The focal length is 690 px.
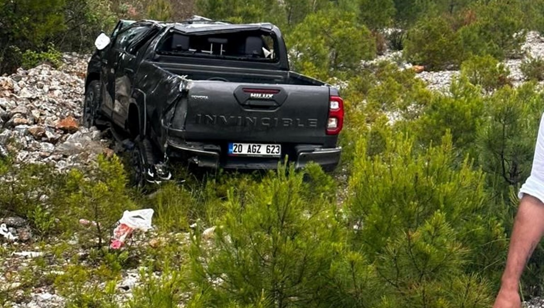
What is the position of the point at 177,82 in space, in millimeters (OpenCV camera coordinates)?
(-903, -680, 6582)

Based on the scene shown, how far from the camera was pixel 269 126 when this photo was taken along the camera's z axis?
6820 mm

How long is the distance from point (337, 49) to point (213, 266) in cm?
1445

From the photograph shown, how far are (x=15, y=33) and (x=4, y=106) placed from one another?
518 cm

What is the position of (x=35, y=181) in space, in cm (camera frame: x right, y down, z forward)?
(-224, 26, 652)

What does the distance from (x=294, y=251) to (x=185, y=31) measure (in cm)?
512

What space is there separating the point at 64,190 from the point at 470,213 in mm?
4122

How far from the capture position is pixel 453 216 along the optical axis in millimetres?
3672

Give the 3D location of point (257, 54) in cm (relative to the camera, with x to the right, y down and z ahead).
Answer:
(-18, -128, 889)

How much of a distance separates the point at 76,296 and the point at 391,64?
14878 millimetres

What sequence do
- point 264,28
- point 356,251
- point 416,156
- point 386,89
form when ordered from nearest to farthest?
point 356,251, point 416,156, point 264,28, point 386,89

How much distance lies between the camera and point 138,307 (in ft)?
9.87

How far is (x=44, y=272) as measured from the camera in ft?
16.8

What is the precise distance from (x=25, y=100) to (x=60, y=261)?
5.88 meters

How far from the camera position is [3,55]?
48.7 ft

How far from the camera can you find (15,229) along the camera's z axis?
6043 millimetres

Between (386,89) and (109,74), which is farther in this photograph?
(386,89)

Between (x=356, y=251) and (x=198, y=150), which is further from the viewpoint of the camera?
(x=198, y=150)

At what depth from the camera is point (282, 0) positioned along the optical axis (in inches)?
1059

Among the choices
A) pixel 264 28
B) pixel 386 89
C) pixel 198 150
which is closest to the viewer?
pixel 198 150

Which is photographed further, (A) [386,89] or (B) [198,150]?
(A) [386,89]

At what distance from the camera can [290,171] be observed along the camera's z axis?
11.7 ft

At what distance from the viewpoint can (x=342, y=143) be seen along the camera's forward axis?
343 inches
